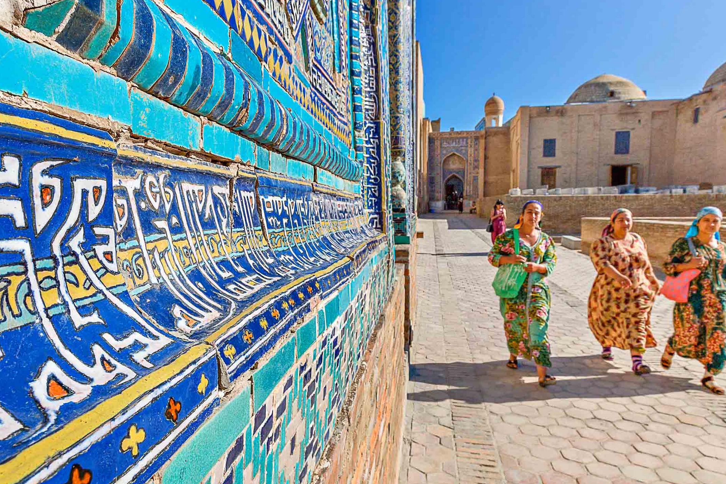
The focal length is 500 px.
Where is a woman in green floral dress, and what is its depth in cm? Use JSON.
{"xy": [704, 297], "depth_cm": 455.8}
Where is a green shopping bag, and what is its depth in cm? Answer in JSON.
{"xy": [510, 274], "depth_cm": 456.0}
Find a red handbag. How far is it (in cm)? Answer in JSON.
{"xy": [681, 281], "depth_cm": 463.7}
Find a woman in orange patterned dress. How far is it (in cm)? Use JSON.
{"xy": [622, 292], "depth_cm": 494.6}
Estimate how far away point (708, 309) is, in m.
4.529
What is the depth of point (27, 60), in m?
1.213
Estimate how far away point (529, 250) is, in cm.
451.1
